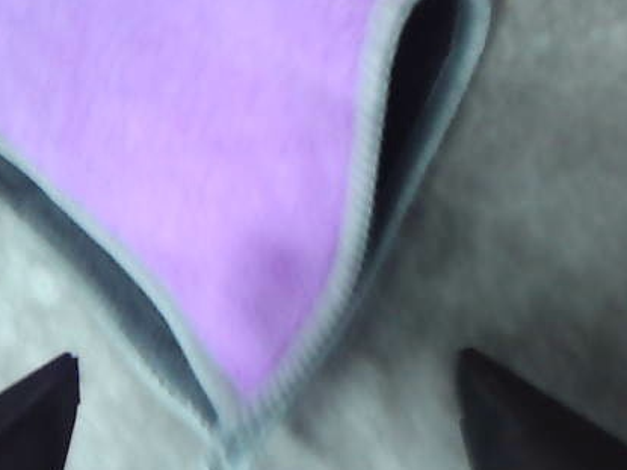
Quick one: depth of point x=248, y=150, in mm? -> Around 157 mm.
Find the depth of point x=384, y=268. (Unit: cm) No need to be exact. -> Around 14 cm.
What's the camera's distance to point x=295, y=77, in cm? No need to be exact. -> Around 14 cm.
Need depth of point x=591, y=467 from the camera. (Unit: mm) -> Around 87 mm.
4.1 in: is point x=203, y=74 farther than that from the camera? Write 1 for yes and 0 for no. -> 1
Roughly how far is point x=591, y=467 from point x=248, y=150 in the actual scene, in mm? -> Around 98 mm.
